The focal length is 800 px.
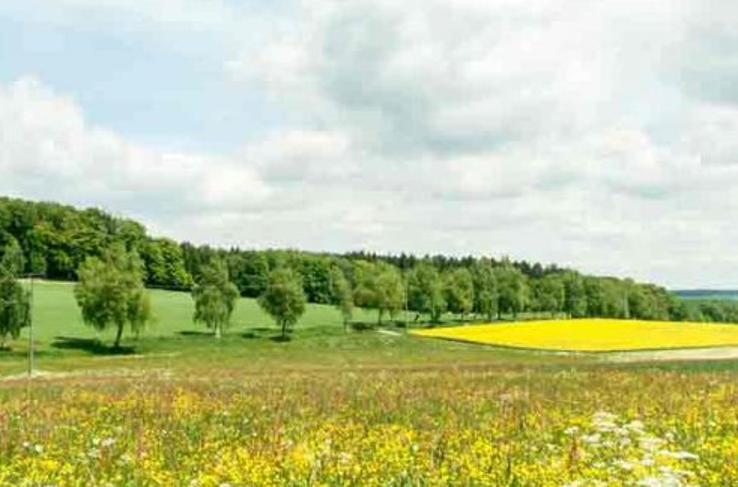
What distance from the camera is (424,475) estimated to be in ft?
24.9

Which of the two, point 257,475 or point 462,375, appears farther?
point 462,375

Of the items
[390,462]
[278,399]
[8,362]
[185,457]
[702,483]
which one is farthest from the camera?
[8,362]

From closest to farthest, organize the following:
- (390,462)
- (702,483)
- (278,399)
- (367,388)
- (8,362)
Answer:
1. (702,483)
2. (390,462)
3. (278,399)
4. (367,388)
5. (8,362)

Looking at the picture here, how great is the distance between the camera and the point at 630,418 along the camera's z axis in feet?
42.8

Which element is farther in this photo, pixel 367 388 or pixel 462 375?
pixel 462 375

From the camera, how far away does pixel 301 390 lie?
893 inches

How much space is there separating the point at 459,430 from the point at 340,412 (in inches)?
163

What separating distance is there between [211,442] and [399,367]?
122 feet

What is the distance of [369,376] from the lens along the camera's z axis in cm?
3183

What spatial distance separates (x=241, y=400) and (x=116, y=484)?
10876mm

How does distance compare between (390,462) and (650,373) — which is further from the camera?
(650,373)

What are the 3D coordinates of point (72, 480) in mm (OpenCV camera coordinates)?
(-3018, 2391, 8215)

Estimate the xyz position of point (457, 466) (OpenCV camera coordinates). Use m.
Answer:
(0.82, 2.10, 7.86)

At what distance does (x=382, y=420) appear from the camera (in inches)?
591

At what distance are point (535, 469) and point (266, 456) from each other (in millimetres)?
3129

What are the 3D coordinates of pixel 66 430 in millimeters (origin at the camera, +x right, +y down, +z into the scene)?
(-5111, 3140, 13560)

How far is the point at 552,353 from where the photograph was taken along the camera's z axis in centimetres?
7579

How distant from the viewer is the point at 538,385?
945 inches

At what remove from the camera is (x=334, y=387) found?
2401 cm

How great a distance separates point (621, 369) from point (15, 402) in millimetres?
26200

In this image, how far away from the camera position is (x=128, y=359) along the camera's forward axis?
7163cm

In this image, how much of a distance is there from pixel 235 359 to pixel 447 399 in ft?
177
